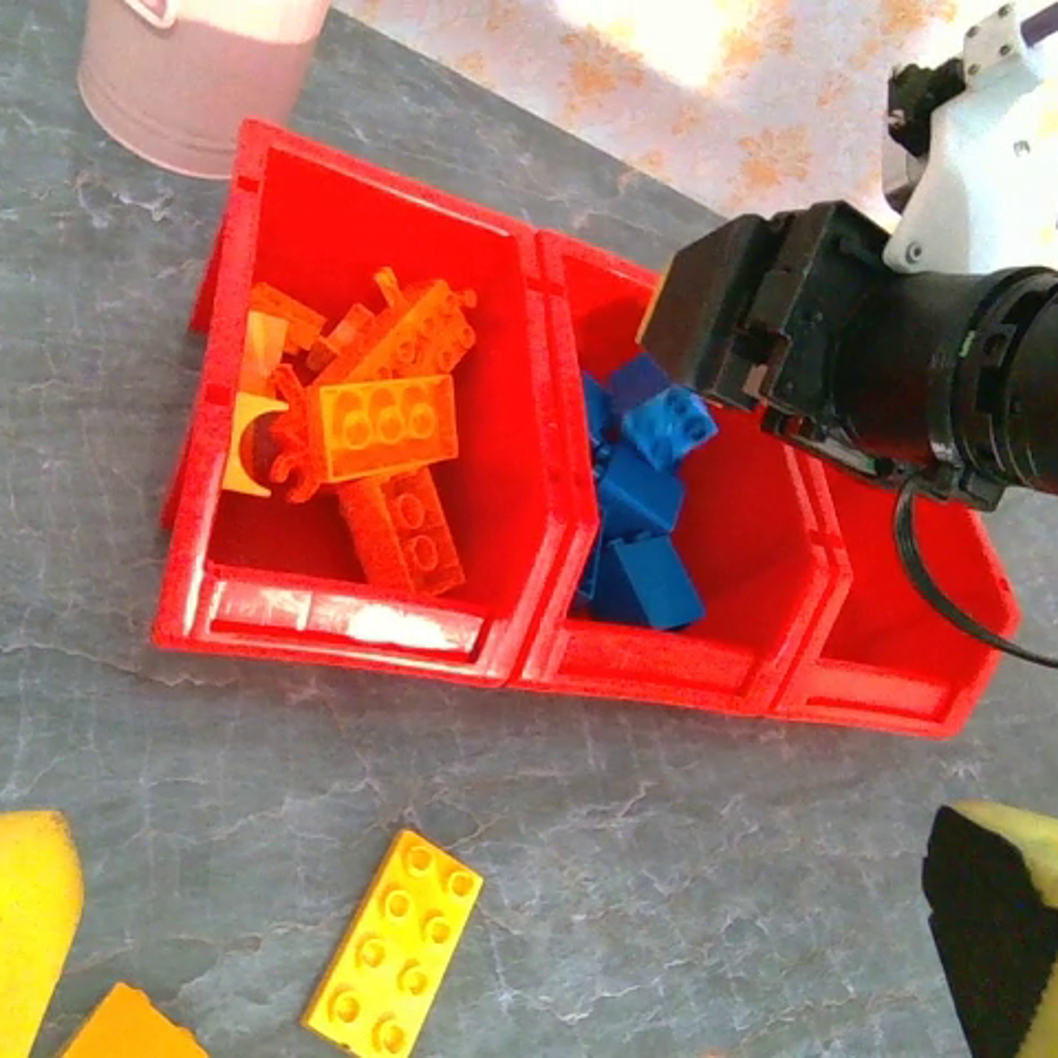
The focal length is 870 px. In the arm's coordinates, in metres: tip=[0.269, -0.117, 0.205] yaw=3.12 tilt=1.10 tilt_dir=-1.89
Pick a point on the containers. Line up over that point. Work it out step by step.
Containers: pixel (342, 627)
Spot straight below the gripper: (151, 987)
Error right in the image ≈ 0.033 m
Error up in the image ≈ 0.102 m
Image right, in the arm's axes = (cos(yaw), sin(yaw)) = (cos(3.12), sin(3.12)) = (-1.000, 0.022)
Image up, in the arm's axes = (-sin(yaw), cos(yaw)) = (-0.022, -1.000)
Move = error right × image right + error up × image up = 0.033 × (-1.000, 0.022) + 0.102 × (-0.022, -1.000) = (-0.035, -0.101) m
New position = tip + move = (0.269, -0.117) + (-0.035, -0.101) = (0.234, -0.218) m
Length of the move = √((-0.035)² + (-0.101)²) = 0.107 m
Lined up already (within 0.02 m)? 0.107 ≥ 0.02, so no
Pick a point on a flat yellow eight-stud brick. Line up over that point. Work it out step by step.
Flat yellow eight-stud brick: pixel (391, 933)
Spot straight below the gripper: (151, 987)
Error right in the image ≈ 0.067 m
Error up in the image ≈ 0.017 m
Image right, in the arm's axes = (cos(yaw), sin(yaw)) = (cos(3.12), sin(3.12)) = (-1.000, 0.022)
Image up, in the arm's axes = (-sin(yaw), cos(yaw)) = (-0.022, -1.000)
Move = error right × image right + error up × image up = 0.067 × (-1.000, 0.022) + 0.017 × (-0.022, -1.000) = (-0.067, -0.016) m
New position = tip + move = (0.269, -0.117) + (-0.067, -0.016) = (0.202, -0.133) m
Length of the move = √((-0.067)² + (-0.016)²) = 0.069 m
Lined up already (within 0.02 m)? 0.069 ≥ 0.02, so no
